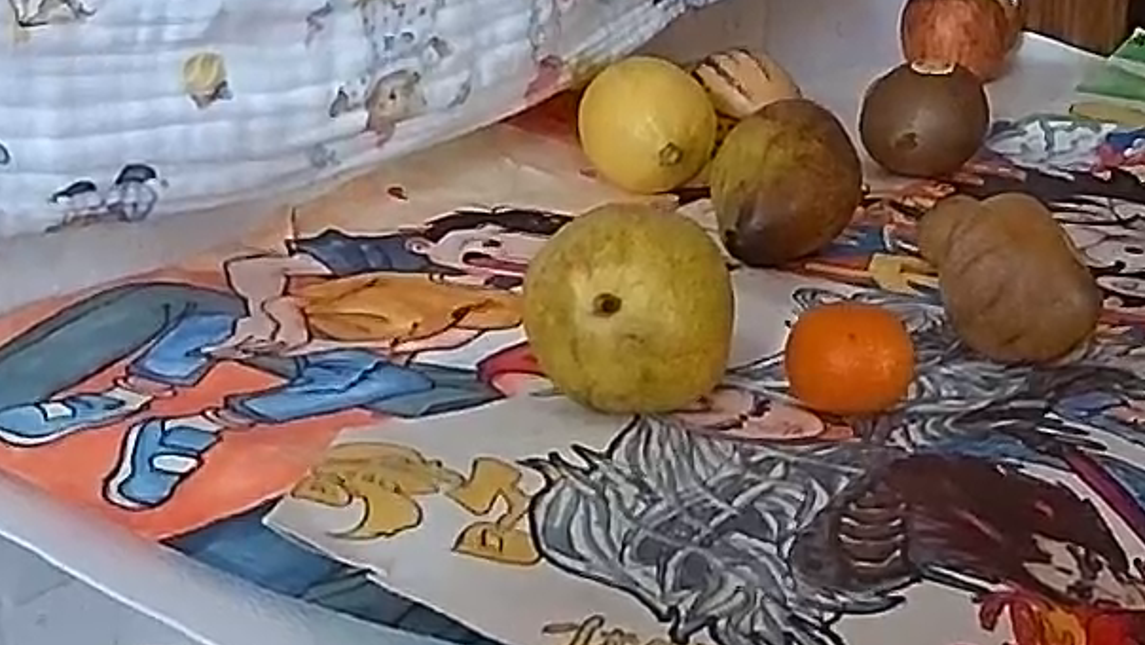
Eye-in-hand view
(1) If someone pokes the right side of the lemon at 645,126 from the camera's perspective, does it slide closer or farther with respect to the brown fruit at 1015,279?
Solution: farther
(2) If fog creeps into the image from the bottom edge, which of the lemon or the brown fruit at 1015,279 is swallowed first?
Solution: the brown fruit
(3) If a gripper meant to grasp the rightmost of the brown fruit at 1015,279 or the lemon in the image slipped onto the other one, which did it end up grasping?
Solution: the lemon
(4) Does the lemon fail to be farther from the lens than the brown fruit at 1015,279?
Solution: no
